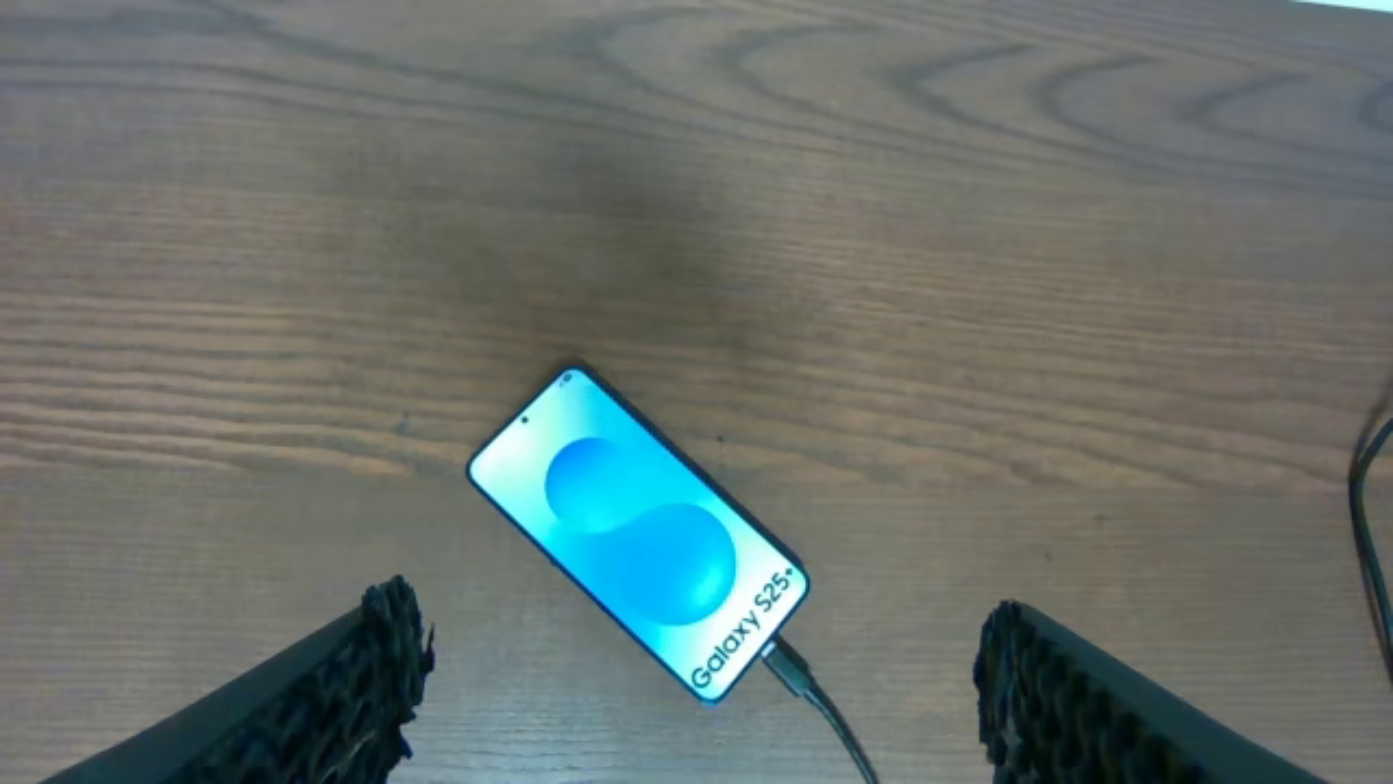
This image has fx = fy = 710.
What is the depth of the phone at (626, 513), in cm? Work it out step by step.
True span ~ 15.6 cm
Endpoints: (518, 411), (765, 645)
Span in the image = sqrt((765 - 518)**2 + (645 - 411)**2) = 340 px
Distance from the camera = focal length * true span / span in the image = 710 * 15.6 / 340 = 32.6 cm
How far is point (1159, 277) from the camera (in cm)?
41.7
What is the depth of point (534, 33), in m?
0.41
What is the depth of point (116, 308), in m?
0.33
